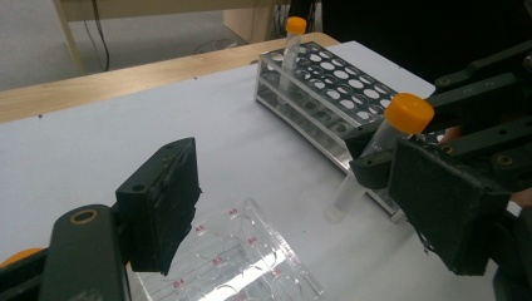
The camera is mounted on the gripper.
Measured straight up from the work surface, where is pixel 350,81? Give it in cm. 7.4
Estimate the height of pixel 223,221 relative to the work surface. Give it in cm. 7.0
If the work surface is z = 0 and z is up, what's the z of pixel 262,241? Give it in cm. 7.0
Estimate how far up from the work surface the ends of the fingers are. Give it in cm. 15.4
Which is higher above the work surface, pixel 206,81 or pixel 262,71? pixel 262,71
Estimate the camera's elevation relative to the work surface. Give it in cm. 23.2
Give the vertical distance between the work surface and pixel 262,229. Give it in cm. 7.1
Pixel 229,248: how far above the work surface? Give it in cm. 7.0
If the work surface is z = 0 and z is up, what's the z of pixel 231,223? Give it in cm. 7.0
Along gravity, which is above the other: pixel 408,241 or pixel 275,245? pixel 275,245
